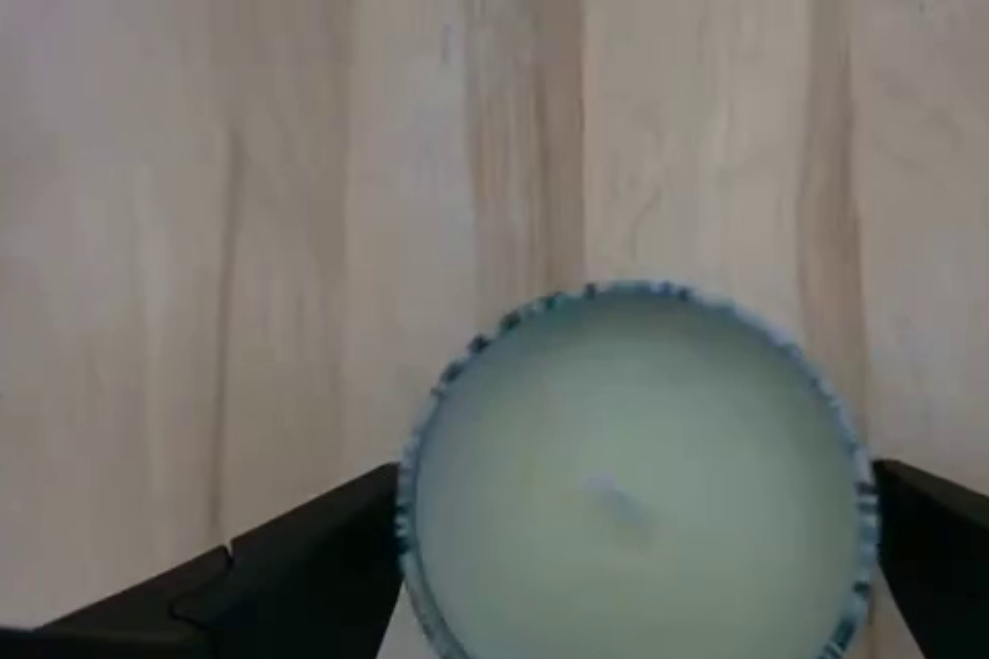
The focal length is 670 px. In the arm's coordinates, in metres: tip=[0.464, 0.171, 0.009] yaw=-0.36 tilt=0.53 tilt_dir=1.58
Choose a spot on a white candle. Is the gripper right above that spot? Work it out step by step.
White candle: pixel (641, 507)
Spot straight below the gripper: (638, 488)
Gap right in the image ≈ 0.002 m
Gap up in the image ≈ -0.002 m
Image right, in the arm's axes = (cos(yaw), sin(yaw)) = (cos(-0.36), sin(-0.36)) = (0.936, -0.352)
Image up, in the arm's axes = (-sin(yaw), cos(yaw)) = (0.352, 0.936)
Move = gap right × image right + gap up × image up = 0.002 × (0.936, -0.352) + (-0.002) × (0.352, 0.936) = (0.001, -0.003) m
Target = tip + move = (0.464, 0.171) + (0.001, -0.003) = (0.465, 0.168) m
Distance to move = √(0.001² + (-0.003)²) = 0.003 m
Lined up (within 0.02 m)? 0.003 < 0.02, so yes
